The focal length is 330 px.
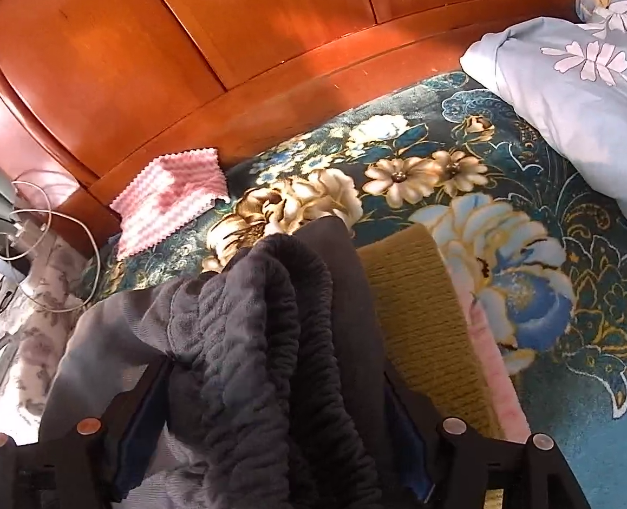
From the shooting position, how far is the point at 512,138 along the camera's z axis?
35.2 cm

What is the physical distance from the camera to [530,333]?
9.13 inches

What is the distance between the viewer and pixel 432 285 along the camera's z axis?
0.576 ft

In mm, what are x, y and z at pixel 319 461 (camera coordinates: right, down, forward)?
(4, 63, 88)

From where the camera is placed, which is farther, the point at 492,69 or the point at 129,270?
the point at 129,270

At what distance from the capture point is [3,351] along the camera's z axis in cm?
34.4

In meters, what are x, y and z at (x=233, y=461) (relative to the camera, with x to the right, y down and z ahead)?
(-0.021, 0.057, 0.077)

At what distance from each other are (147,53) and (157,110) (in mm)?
93

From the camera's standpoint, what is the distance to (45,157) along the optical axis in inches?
15.70

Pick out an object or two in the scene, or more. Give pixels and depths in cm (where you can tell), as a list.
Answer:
- bed (595, 314)
- carved wooden headboard (173, 11): 32.3 cm
- ochre knit (422, 314): 16.5 cm
- bunched elastic waistband (270, 335): 9.7 cm
- pale blue flowered pillow (595, 119)

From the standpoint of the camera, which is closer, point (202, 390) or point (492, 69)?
point (202, 390)

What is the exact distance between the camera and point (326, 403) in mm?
93

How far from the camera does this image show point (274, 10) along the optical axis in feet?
1.20

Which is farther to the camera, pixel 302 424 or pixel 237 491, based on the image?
pixel 302 424

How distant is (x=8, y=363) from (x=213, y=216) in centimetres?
41.1

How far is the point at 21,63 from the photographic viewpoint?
0.28m

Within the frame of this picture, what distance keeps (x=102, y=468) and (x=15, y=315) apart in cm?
59.5

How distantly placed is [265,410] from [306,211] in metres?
0.33
